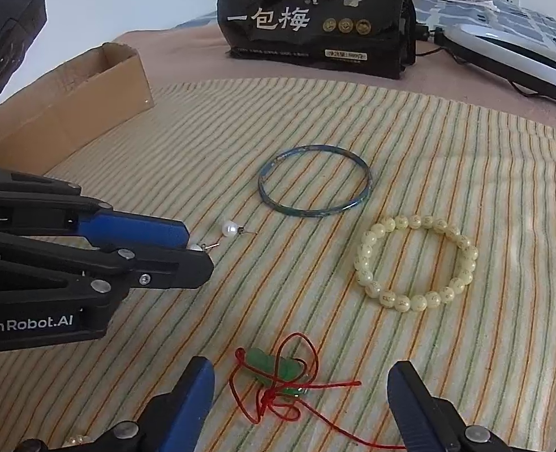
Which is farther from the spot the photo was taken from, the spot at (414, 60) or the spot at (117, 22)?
the spot at (117, 22)
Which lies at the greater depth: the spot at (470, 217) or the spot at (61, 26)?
the spot at (61, 26)
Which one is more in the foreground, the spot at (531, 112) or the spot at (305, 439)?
the spot at (305, 439)
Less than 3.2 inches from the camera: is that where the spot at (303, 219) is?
no
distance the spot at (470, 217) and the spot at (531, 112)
7.9 inches
